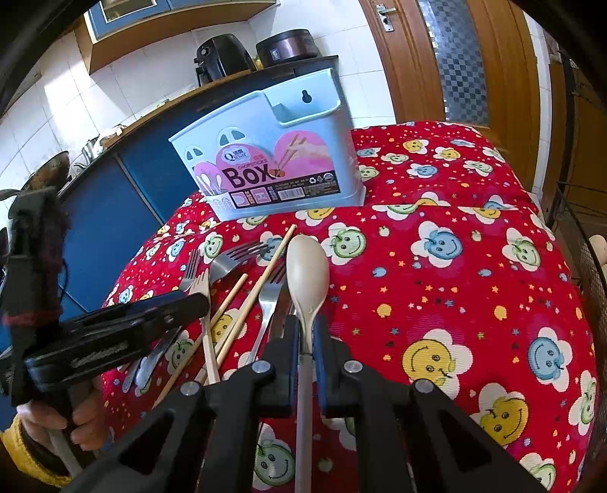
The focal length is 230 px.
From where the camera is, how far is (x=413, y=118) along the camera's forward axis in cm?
100.5

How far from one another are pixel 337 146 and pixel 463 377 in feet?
0.617

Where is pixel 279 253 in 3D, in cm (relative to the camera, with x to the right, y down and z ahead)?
(-2.1, -0.9, 19.7)

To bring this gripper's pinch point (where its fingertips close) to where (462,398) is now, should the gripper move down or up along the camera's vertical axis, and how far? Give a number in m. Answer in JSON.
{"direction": "down", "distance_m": 0.029}

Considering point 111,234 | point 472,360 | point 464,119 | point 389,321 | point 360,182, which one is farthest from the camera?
point 464,119

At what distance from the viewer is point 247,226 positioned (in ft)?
0.782

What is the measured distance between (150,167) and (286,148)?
0.585m

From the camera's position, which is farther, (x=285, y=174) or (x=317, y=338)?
(x=285, y=174)

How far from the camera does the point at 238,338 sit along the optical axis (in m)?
0.159

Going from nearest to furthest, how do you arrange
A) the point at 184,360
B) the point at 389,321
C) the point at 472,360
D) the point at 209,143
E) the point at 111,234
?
the point at 472,360
the point at 389,321
the point at 184,360
the point at 209,143
the point at 111,234

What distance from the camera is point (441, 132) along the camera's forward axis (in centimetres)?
27.8

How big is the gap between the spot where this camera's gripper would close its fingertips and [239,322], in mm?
60

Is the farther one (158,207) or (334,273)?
(158,207)

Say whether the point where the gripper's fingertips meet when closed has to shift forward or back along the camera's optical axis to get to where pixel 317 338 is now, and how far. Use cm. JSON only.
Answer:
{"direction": "back", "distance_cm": 3.6}

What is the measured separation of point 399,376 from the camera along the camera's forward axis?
0.103m

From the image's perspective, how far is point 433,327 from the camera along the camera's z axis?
11.3cm

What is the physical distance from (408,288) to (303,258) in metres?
0.069

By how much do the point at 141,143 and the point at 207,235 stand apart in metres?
0.522

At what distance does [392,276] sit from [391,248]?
1.00 inches

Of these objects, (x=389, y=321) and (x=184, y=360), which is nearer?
(x=389, y=321)

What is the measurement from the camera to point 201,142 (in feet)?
0.650

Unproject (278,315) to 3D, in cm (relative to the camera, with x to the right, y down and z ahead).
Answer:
(-1.8, 3.6, 15.9)

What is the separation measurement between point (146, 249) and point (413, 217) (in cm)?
39.2

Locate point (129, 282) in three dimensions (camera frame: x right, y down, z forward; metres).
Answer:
(-0.271, 0.029, 0.286)

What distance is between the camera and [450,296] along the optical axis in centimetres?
12.0

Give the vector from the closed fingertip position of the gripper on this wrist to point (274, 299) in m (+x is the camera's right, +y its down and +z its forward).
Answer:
(-0.022, -0.010, 0.038)

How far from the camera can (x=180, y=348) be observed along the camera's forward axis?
167mm
